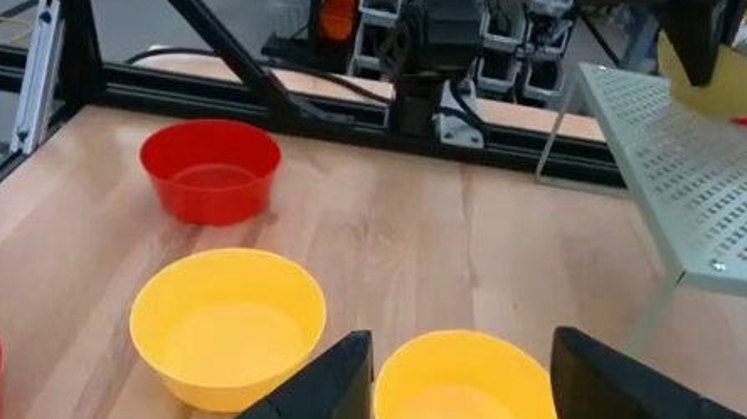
Would you mind estimating how wide the red mini bowl at x=209, y=159 is? [m] Answer in a sentence.
The red mini bowl at x=209, y=159 has a width of 0.110 metres.

